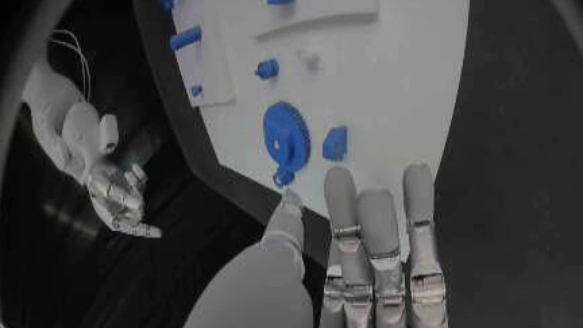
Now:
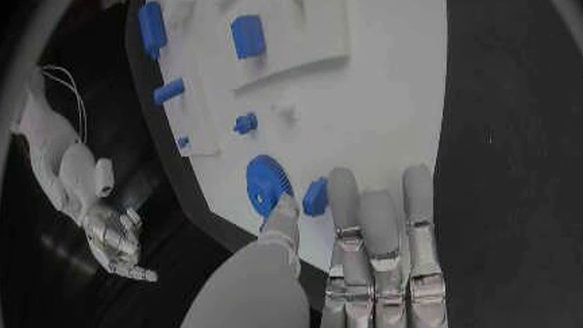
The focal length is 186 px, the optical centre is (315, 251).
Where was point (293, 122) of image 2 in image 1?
[317, 70]
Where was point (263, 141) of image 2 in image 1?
[284, 87]
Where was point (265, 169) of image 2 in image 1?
[284, 114]
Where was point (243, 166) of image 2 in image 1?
[260, 113]
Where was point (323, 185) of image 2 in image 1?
[343, 133]
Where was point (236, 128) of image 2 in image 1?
[257, 73]
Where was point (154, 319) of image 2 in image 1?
[158, 274]
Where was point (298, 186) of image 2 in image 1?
[318, 133]
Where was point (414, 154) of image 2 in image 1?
[434, 113]
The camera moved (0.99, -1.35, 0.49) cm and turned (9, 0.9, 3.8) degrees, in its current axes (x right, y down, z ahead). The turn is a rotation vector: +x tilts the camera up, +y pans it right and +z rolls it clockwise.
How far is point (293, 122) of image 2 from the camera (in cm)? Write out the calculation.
Match in image 1: (317, 70)
Lens distortion: too large to triangulate
Depth by eye ≈ 13.3 cm
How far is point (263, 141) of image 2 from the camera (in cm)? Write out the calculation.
Match in image 1: (284, 87)
Lens distortion: too large to triangulate
Depth by eye ≈ 16.2 cm
